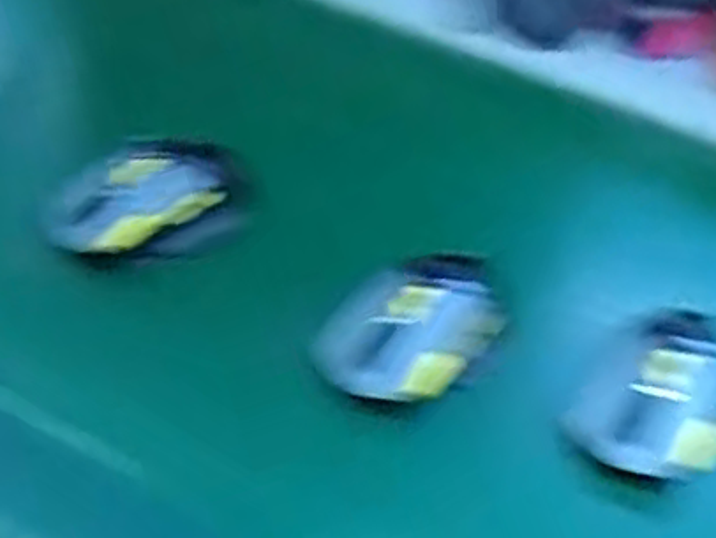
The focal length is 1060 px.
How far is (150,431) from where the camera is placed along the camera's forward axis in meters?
0.531

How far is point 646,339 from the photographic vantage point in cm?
55.0

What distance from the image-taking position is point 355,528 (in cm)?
50.2

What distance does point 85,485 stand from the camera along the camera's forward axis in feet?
1.672

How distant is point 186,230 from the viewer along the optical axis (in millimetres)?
587

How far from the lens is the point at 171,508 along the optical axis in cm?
50.6

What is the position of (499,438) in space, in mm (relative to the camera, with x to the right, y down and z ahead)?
(69, 84, 524)

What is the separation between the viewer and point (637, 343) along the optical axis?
1.813 feet

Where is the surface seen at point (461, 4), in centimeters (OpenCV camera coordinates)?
(7.6, -19.8, 80.9)

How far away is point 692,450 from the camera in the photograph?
0.513 metres

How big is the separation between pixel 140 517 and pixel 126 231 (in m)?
0.153

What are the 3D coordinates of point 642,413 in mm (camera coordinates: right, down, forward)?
(141, 72, 534)

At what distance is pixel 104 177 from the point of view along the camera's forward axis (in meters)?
0.587
